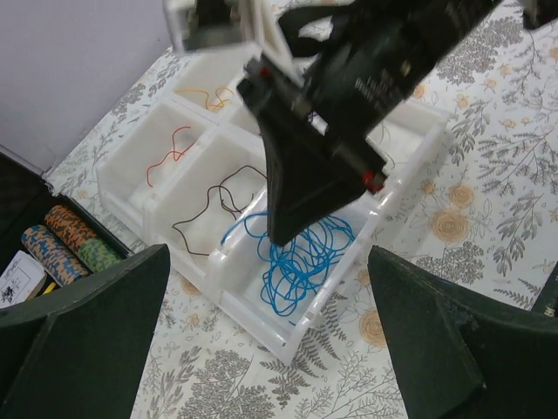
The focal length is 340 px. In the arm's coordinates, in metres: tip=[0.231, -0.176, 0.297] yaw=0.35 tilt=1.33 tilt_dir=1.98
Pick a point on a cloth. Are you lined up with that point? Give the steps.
Cloth: at (475, 222)
Spot straight below the gripper: (328, 330)
Offset right in the image: about 0.179 m
Offset up in the image: about 0.115 m
Image right, in the arm's axes = (cos(yaw), sin(yaw)) = (cos(0.35), sin(0.35)) = (0.939, 0.343)
Image up, in the arm's axes = (-sin(yaw), cos(yaw)) = (-0.343, 0.939)
Move = offset right * image right + offset up * image up = 0.179 * (0.939, 0.343) + 0.115 * (-0.343, 0.939) = (0.129, 0.169) m
Target = tip + move = (0.231, -0.176) + (0.129, 0.169) = (0.360, -0.007) m
Distance to move = sqrt(0.129^2 + 0.169^2) = 0.213 m
Lined up (within 0.02 m)? 0.213 >= 0.02, so no
